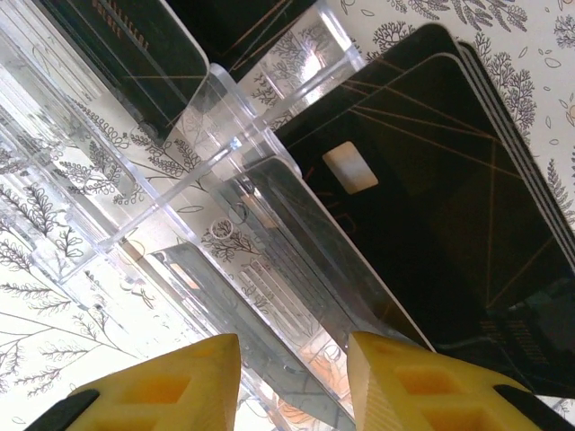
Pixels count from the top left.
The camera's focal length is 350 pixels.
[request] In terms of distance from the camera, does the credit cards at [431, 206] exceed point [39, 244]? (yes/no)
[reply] no
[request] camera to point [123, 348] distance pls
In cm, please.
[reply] roughly 15.3 centimeters
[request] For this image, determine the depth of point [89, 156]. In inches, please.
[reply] roughly 5.5 inches
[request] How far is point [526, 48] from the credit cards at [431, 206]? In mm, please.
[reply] roughly 178 millimeters
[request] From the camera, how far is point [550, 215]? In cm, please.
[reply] roughly 6.0 centimeters
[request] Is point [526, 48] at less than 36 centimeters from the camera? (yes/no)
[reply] yes
